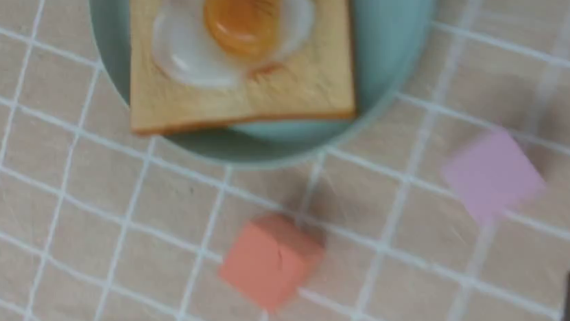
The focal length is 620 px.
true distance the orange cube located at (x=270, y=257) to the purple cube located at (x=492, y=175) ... 4 in
